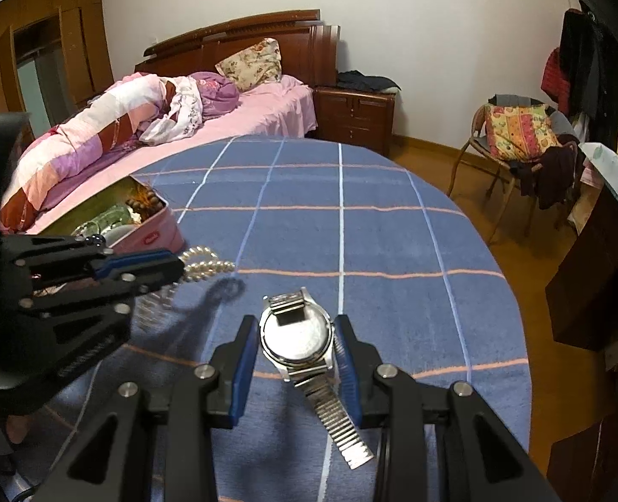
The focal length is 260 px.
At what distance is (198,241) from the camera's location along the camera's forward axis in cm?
24.6

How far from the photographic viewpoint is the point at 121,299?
0.338 ft

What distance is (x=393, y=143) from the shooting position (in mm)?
1874

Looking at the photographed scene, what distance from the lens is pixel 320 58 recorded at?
1.391 m

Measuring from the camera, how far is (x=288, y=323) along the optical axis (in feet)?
0.385

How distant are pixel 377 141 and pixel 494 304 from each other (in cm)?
161.1

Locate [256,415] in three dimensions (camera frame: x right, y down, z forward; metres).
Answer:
(-0.030, 0.100, 0.133)

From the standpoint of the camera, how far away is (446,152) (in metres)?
1.780

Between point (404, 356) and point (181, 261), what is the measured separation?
0.524ft

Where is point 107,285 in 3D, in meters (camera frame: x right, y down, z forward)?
(-0.099, 0.017, 0.099)

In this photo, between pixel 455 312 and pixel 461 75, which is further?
pixel 461 75

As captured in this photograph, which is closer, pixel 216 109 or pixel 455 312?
pixel 455 312

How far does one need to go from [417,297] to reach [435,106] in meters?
1.992

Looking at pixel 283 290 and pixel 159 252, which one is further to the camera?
pixel 283 290

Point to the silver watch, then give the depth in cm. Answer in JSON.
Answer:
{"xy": [296, 336], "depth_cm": 11.4}

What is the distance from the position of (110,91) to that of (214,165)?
0.909 m

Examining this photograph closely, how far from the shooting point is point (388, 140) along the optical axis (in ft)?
5.043

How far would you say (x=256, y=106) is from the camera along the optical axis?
1193 millimetres
